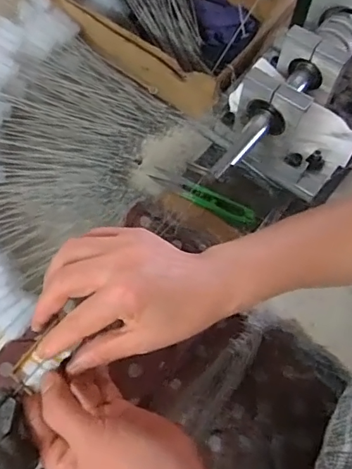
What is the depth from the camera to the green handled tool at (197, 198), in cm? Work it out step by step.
Edges: (150, 173), (254, 226)
Actual span across the line of sight ≈ 12.3 cm
Span in pixels = √((254 − 150)² + (226 − 173)²) = 117 px
Focal length ≈ 490 px
Depth = focal length × actual span / span in pixels = 490 × 12.3 / 117 = 51.5 cm
